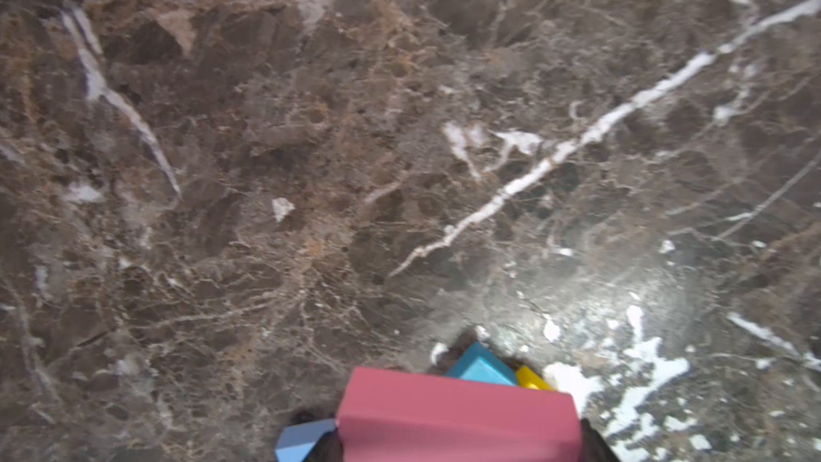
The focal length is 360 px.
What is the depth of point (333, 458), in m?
0.082
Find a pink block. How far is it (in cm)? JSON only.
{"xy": [443, 437], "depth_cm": 9.0}
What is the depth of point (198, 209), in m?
0.161
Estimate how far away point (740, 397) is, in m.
0.216
